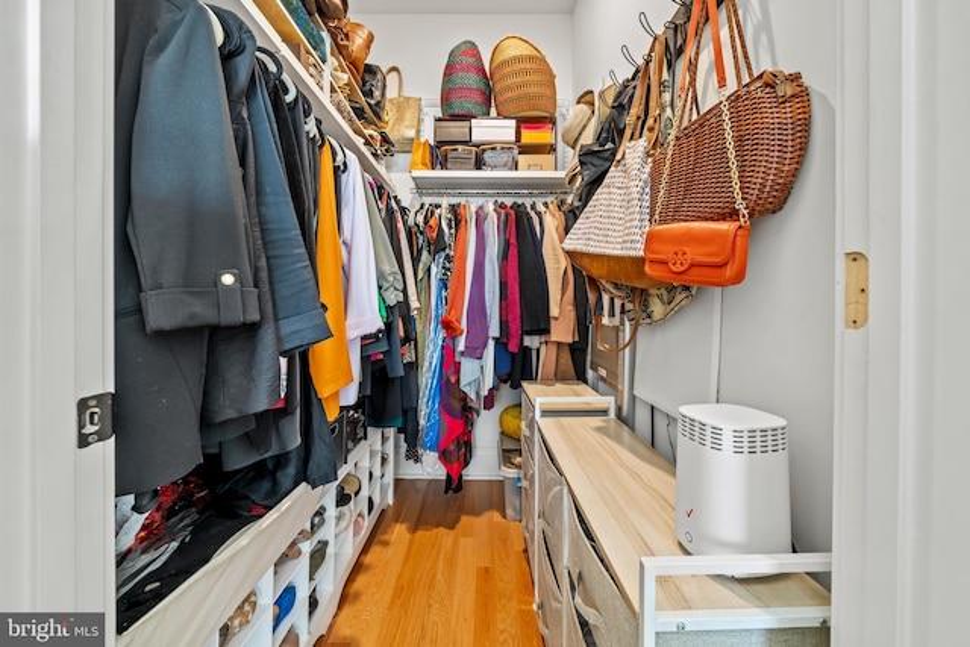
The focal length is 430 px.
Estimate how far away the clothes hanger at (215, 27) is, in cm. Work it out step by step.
Edge pixels: (202, 2), (218, 48)
True size: about 7.6 cm
Size in pixels = sqrt((218 - 202)^2 + (48 - 2)^2) = 49 px
Depth = focal length * true size / size in pixels = 430 * 7.6 / 49 = 66.7 cm
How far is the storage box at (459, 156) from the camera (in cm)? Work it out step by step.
Edge pixels: (440, 155), (478, 155)
True size: about 21.0 cm
Size in pixels = 478 - 440 = 38 px
Depth = focal length * true size / size in pixels = 430 * 21.0 / 38 = 237.6 cm
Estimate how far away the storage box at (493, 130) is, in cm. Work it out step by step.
Edge pixels: (470, 132), (516, 131)
True size: about 25.9 cm
Size in pixels = sqrt((516 - 470)^2 + (132 - 131)^2) = 46 px
Depth = focal length * true size / size in pixels = 430 * 25.9 / 46 = 242.1 cm
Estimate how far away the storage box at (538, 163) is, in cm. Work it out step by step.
Edge pixels: (517, 162), (555, 162)
True size: about 21.7 cm
Size in pixels = 555 - 517 = 38 px
Depth = focal length * true size / size in pixels = 430 * 21.7 / 38 = 245.6 cm
